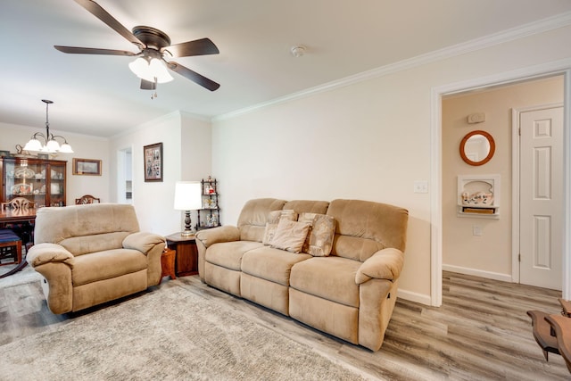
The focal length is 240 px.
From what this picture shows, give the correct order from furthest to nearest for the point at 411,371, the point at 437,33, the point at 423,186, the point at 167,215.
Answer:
1. the point at 167,215
2. the point at 423,186
3. the point at 437,33
4. the point at 411,371

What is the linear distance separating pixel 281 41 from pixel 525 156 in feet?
10.5

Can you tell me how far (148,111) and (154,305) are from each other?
3.20 m

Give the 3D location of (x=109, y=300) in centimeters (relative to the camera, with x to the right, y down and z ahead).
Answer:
(-176, 110, 242)

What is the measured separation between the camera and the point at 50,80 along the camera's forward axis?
114 inches

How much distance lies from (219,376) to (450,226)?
3.42 metres

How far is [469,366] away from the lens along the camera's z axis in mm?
1611

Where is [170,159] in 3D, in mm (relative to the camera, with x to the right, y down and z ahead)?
(-2066, -563, 4359)

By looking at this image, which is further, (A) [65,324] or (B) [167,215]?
(B) [167,215]

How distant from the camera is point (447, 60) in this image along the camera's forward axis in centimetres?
234

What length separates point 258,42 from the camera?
2.17 m

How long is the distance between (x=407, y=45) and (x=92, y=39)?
2.81 metres

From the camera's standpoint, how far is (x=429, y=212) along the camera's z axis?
7.97 feet

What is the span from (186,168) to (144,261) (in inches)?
76.2

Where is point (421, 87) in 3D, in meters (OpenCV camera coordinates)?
(1.39, -1.05, 2.47)

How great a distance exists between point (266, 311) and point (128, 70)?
9.69ft

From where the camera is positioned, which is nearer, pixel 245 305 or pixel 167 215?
pixel 245 305

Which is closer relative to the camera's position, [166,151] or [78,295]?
[78,295]

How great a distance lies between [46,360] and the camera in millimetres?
1659

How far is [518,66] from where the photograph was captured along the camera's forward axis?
80.1 inches

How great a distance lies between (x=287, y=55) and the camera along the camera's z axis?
2.40m

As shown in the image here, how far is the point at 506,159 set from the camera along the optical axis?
3.06 meters

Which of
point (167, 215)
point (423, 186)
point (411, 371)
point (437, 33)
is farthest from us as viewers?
point (167, 215)
